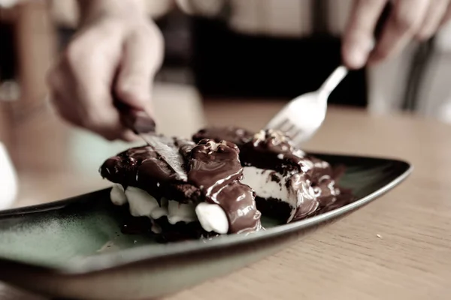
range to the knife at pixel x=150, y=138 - 0.434 m
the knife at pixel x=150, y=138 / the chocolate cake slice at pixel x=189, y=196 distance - 0.093 m
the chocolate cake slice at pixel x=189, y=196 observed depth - 0.350 m
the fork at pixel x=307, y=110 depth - 0.489 m
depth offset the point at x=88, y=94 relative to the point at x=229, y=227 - 0.176 m
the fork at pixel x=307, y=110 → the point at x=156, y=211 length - 0.149 m
